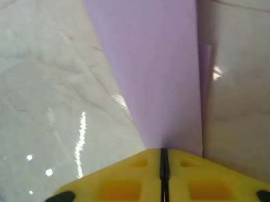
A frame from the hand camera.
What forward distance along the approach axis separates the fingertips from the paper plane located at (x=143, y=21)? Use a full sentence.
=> The approach-axis offset between the TCP and the paper plane located at (x=143, y=21) is 1.0 cm.
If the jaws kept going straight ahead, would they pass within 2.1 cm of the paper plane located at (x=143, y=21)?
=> no
